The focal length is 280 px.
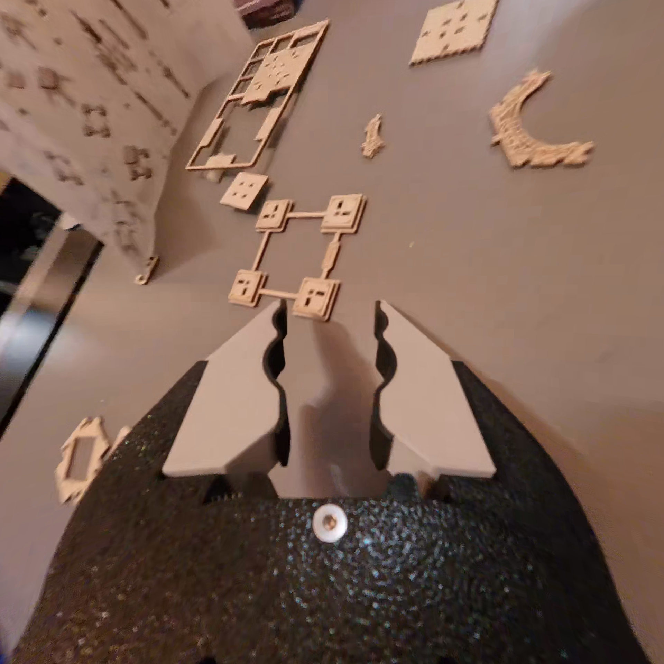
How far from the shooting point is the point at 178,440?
6.8 cm

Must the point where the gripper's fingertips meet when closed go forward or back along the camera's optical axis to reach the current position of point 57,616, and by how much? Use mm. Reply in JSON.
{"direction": "back", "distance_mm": 110}

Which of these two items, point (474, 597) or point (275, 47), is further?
point (275, 47)

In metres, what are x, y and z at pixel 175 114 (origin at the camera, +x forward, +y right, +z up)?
(0.310, -0.175, 0.242)

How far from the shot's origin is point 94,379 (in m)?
0.251

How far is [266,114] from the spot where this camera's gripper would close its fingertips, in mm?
224

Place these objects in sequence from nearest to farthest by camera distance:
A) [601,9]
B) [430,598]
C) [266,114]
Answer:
[430,598], [601,9], [266,114]

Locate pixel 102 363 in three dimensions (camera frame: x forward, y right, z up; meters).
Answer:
(0.254, -0.209, -0.029)

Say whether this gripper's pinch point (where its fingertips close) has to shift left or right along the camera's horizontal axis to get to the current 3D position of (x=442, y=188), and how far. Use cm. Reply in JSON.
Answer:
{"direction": "right", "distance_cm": 6.3}

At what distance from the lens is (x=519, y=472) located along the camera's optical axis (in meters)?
0.062

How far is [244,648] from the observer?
3.7 centimetres

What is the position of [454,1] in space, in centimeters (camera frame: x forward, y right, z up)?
(19.7, 8.6, 23.3)

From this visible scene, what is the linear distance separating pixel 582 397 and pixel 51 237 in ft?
1.989

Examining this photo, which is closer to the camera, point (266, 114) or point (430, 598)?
point (430, 598)

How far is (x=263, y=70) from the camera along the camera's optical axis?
0.272 m

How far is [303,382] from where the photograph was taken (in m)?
0.162

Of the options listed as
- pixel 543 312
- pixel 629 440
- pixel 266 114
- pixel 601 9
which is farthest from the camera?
pixel 266 114

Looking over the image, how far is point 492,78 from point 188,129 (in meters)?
0.309

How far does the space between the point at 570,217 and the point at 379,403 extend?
0.130 metres

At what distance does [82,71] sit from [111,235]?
0.158 meters

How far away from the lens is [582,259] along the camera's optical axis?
12.1cm

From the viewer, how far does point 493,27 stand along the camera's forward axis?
0.176 meters

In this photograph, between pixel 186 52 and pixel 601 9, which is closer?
pixel 601 9

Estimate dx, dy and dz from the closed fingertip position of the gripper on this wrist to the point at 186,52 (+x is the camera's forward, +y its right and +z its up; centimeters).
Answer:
(14.5, -15.6, 28.4)

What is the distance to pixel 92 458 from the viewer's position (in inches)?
8.52

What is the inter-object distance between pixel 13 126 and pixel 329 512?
293 millimetres
